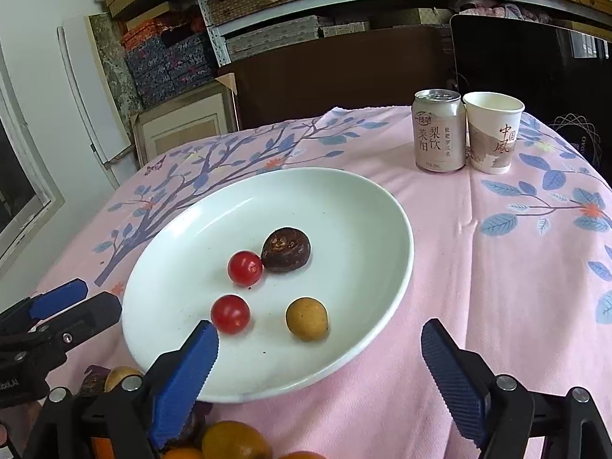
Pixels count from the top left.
1. How broad is the dark brown fruit at (286, 252), in centimeters? Use a full sentence.
For the dark brown fruit at (286, 252), the width is 4.0 centimeters.
2. Tell me the distance between the camera and the paper cup. I need it in centimeters. Use a full sentence.
The image puts the paper cup at a depth of 24.0 centimeters.
3. Who's farther from the camera here, the dark brown fruit at (286, 252) or the drink can? Use a full sentence.
Of the dark brown fruit at (286, 252) and the drink can, the one with the larger depth is the drink can.
4. The white plate at (357, 230) is how far from the paper cup at (494, 114), in centimeters? Use a full sentence.
The 3D distance between the paper cup at (494, 114) and the white plate at (357, 230) comes to 19.0 centimeters.
